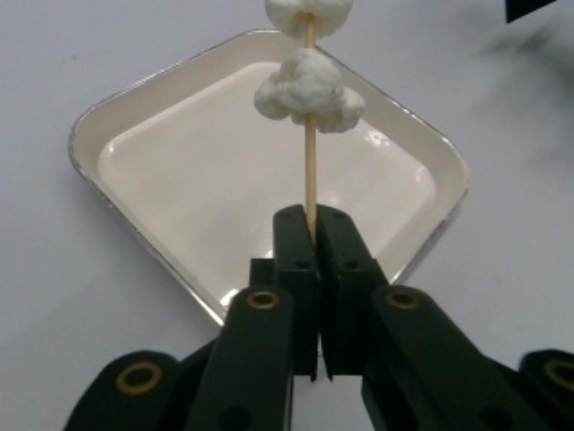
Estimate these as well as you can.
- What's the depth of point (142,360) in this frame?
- 5.7 centimeters
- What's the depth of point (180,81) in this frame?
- 20.3 centimeters
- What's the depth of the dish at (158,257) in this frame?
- 14.3 centimeters
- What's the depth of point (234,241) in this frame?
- 17.2 centimeters
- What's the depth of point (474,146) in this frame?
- 23.9 centimeters
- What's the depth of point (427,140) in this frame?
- 21.2 centimeters
